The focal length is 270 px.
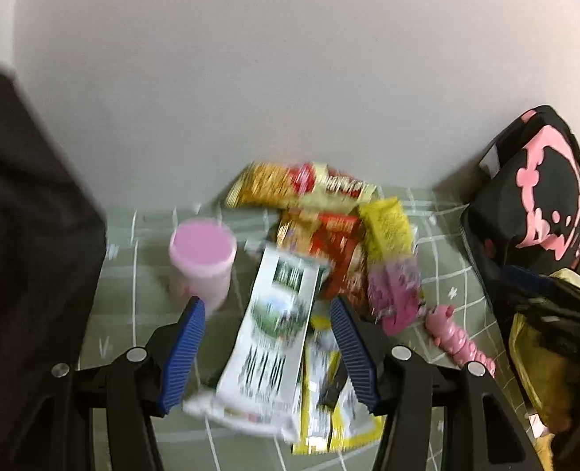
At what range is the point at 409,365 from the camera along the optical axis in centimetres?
7.1

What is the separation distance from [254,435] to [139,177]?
0.25m

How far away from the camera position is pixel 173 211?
0.884ft

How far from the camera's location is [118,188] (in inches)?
9.05

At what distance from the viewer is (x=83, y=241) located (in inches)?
6.15

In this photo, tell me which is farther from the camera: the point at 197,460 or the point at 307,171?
the point at 307,171

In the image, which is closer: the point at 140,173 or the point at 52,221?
the point at 52,221

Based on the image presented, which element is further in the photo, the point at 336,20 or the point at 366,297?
the point at 366,297

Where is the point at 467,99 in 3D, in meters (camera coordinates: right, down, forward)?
(0.216, -0.161, 0.244)

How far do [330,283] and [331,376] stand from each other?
0.09 meters

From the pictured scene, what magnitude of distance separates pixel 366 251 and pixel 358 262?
14 millimetres

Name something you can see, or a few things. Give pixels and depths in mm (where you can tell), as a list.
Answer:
- yellow wrapper [336, 423]: 176 mm
- yellow-and-pink packet [393, 254]: 240 mm
- white-and-green milk carton [274, 339]: 186 mm
- white wall [269, 64]: 187 mm
- olive-green trash bag [535, 374]
- pink cup [203, 259]: 178 mm

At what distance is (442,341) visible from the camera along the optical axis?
10.34 inches

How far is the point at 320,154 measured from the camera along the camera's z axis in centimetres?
26.7

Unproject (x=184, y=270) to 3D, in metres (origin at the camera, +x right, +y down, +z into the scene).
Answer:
(-0.071, 0.024, 0.173)

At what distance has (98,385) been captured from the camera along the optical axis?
5.8cm

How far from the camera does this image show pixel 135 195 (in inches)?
9.55

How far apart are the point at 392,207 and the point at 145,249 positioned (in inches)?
9.70
